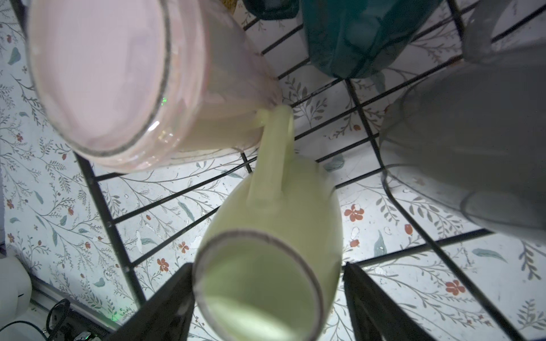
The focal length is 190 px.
(1) Estimate the distance from the camera to the surface at x=46, y=144.
Solution: 0.295 metres
(2) Estimate depth: the surface at x=126, y=260.
Solution: 0.109 metres
(3) Which of these two is further from the camera: the surface at x=191, y=267, the surface at x=119, y=320?
Solution: The surface at x=119, y=320
(4) Is distance camera to the surface at x=349, y=221 smaller than 0.15 metres?
Solution: No
